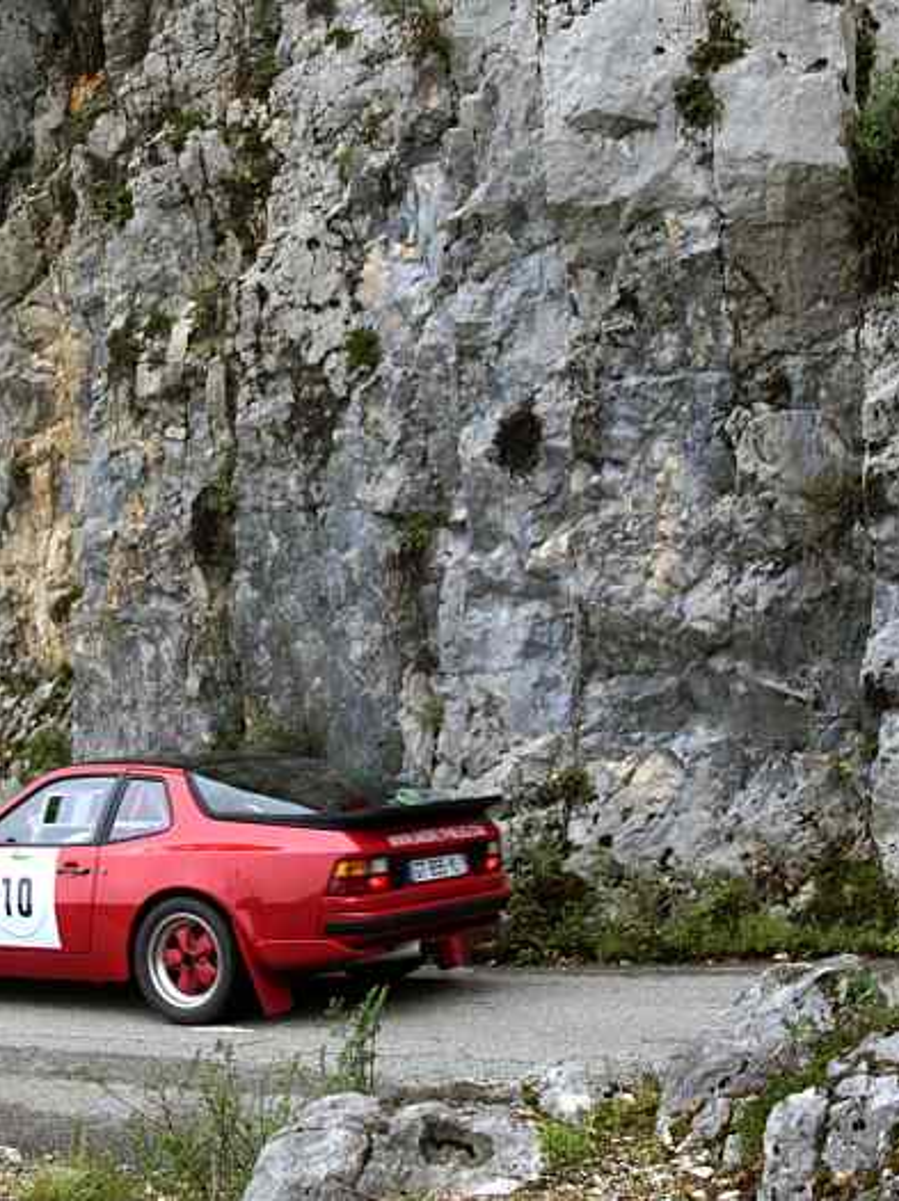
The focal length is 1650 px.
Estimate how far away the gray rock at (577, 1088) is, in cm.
594.5
